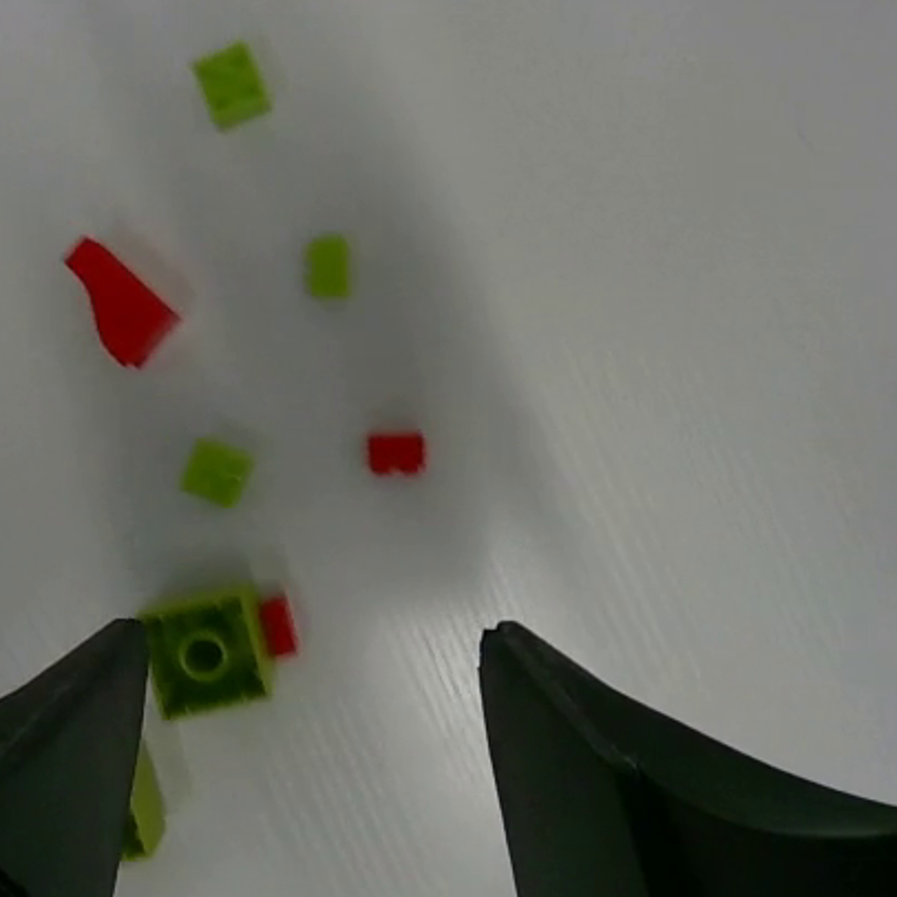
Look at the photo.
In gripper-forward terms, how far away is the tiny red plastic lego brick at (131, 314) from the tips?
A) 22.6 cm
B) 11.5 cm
B
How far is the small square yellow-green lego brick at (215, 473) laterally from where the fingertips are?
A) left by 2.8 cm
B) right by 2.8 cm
A
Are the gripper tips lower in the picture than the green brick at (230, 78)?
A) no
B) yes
B
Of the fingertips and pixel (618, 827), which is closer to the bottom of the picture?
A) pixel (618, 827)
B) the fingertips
A
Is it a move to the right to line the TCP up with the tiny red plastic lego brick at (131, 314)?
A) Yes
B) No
B
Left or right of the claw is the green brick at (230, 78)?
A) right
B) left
B
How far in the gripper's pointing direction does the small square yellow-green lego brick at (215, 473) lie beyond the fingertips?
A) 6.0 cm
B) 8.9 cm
B
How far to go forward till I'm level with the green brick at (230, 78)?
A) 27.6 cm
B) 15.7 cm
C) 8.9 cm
B
